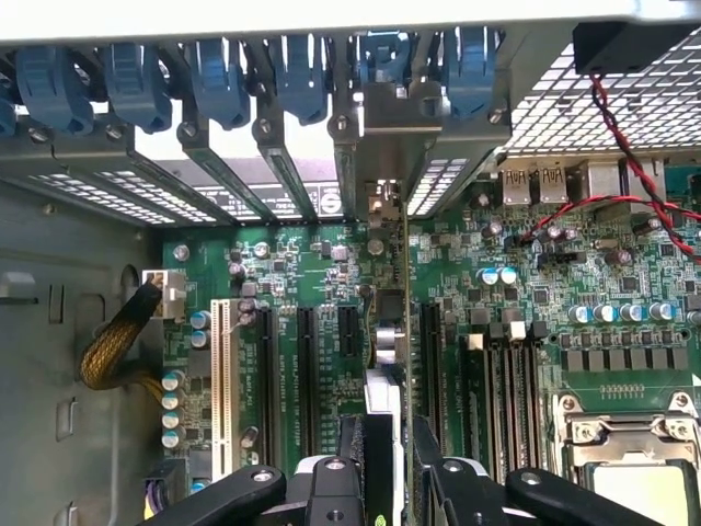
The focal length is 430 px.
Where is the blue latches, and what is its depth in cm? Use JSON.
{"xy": [220, 76], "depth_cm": 9.9}
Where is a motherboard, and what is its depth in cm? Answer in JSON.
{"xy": [612, 275], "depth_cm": 21.9}
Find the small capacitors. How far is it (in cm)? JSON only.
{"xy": [174, 401], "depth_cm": 21.2}
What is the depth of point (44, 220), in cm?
14.9
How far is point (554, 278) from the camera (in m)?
0.219
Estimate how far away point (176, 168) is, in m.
0.134
